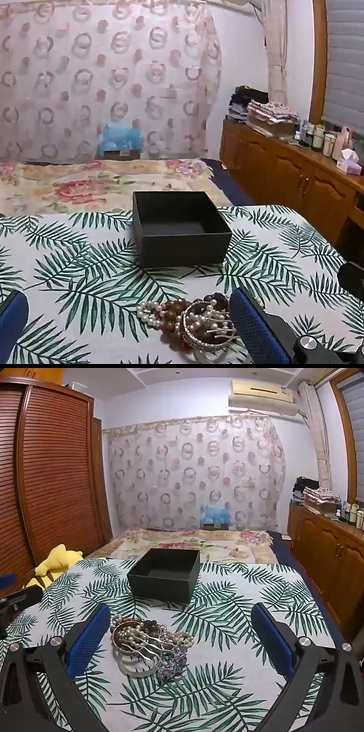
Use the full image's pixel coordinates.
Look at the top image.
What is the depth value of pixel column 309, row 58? It's about 1.754 meters away.
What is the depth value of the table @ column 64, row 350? It's about 0.189 meters away.
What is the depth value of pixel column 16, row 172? It's about 1.201 meters away.
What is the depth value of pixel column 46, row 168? It's about 1.320 meters away.
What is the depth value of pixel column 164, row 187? It's about 1.289 meters away.
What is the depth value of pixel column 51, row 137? It's about 1.916 meters away.
